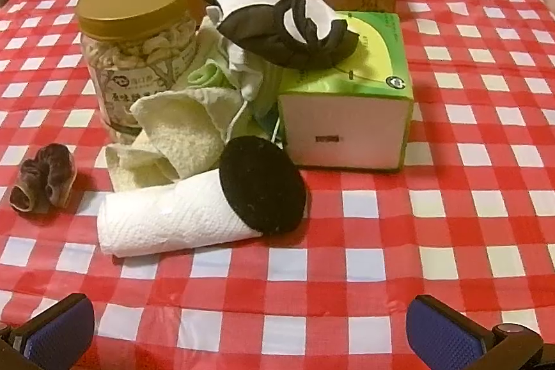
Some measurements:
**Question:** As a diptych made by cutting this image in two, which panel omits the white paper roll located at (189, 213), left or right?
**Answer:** Right

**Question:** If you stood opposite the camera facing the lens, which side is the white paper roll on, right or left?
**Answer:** Right

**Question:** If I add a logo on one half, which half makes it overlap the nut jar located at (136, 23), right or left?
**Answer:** Left

